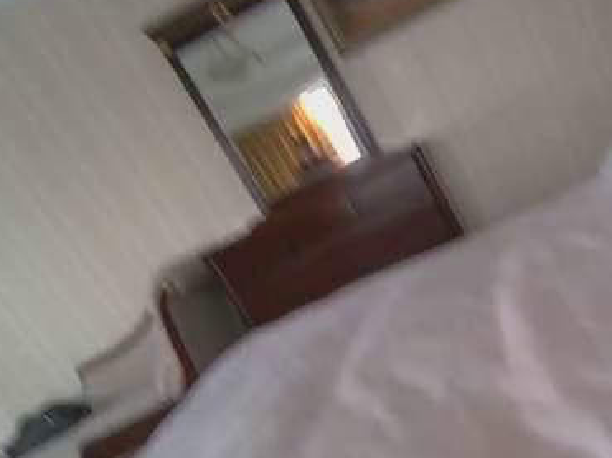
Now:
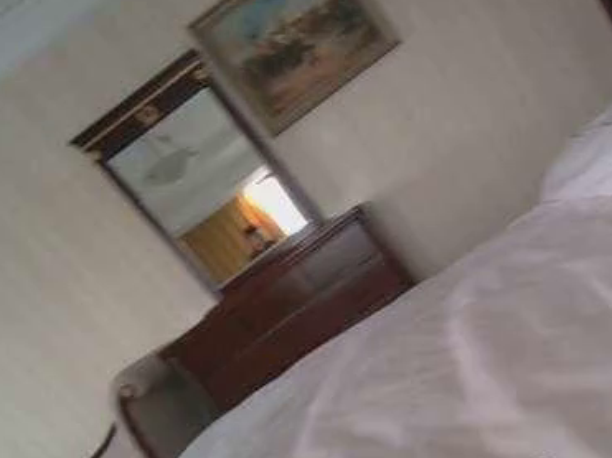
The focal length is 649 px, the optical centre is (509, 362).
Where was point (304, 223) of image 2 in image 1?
[358, 148]
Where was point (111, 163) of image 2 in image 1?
[177, 54]
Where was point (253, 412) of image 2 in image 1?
[293, 334]
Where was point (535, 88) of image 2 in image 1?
[610, 49]
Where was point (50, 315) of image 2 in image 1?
[100, 197]
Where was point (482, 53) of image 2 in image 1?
[563, 4]
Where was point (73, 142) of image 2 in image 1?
[143, 27]
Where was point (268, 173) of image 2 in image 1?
[328, 90]
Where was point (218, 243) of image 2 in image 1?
[269, 149]
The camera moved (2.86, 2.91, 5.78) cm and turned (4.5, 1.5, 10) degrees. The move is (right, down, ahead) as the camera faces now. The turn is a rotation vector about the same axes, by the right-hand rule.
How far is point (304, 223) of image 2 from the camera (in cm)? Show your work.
Match in image 1: (358, 148)
Lens distortion: small
Without the rotation = (358, 148) rotated by (-4.5, -1.5, -10) degrees = (313, 232)
Parallax in x = 313 - 304 = 9 px, too small to triangulate
Estimated depth: about 327.1 cm
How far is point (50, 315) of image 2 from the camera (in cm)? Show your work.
Match in image 1: (100, 197)
Lens distortion: too large to triangulate
Estimated depth: about 322.3 cm
